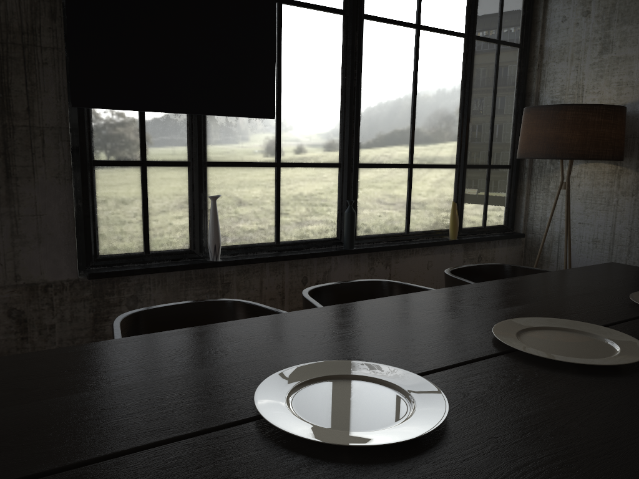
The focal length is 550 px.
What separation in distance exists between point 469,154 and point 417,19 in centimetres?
119

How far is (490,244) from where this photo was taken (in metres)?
4.88

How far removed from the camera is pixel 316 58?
12.3 ft

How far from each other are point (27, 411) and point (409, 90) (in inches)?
140

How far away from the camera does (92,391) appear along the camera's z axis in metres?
1.56

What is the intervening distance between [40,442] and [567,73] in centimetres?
475

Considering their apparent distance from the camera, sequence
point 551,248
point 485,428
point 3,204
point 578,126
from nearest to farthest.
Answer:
point 485,428
point 3,204
point 578,126
point 551,248

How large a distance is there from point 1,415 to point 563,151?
376cm

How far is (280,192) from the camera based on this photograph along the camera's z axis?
148 inches

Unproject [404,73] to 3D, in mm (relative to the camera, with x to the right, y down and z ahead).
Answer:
(637, -1388, 4170)

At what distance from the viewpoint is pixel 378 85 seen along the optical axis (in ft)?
13.3

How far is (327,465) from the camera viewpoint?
1220 mm

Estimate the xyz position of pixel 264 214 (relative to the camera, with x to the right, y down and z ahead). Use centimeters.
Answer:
(-37, -29, 373)

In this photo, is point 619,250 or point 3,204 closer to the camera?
point 3,204

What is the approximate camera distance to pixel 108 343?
6.39 ft

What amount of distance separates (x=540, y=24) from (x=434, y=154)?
1559mm

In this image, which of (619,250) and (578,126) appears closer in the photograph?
(578,126)

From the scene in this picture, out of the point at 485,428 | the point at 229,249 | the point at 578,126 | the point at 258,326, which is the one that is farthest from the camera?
the point at 578,126

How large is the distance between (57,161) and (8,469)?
2.09m

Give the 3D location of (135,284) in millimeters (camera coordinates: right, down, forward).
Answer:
(-1074, 160, 3232)

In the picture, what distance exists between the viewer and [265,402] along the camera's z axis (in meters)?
1.47

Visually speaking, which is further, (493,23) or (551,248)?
(551,248)

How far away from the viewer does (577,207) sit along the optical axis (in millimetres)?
4664
